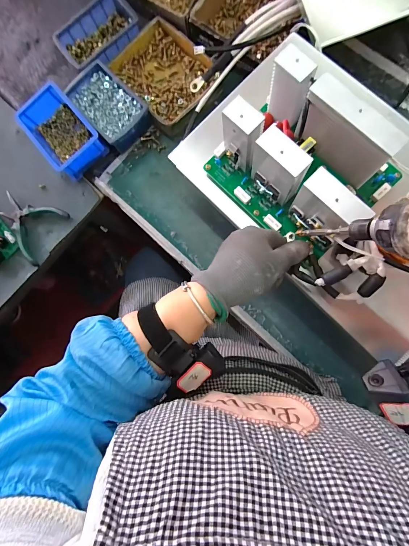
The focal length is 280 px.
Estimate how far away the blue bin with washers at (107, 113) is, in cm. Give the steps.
Edge pixels: (78, 74), (140, 136)
Actual span ≈ 16.0 cm
Apparent span = √((140 − 78)² + (136 − 74)²) = 88 px
Depth = focal length × actual span / apparent span = 280 × 16.0 / 88 = 50.9 cm
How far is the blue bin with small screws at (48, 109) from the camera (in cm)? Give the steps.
Edge pixels: (30, 97), (90, 166)
Actual span ≈ 16.9 cm
Apparent span = √((90 − 30)² + (166 − 97)²) = 91 px
Depth = focal length × actual span / apparent span = 280 × 16.9 / 91 = 52.0 cm
